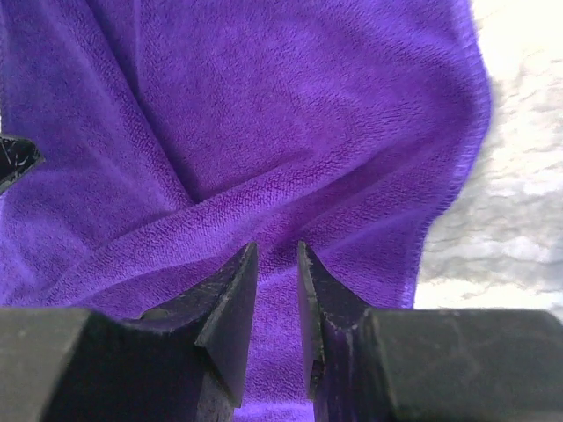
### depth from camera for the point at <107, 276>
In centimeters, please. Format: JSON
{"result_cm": 20.9}

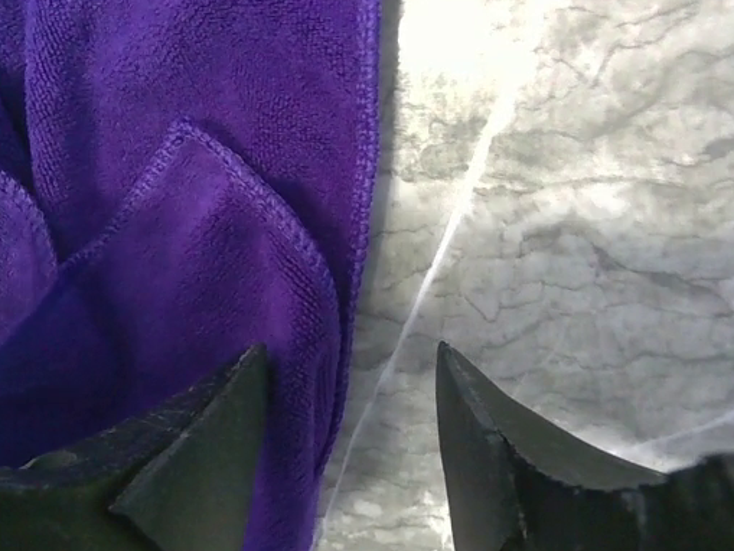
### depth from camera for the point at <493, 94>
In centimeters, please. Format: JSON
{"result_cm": 13.3}

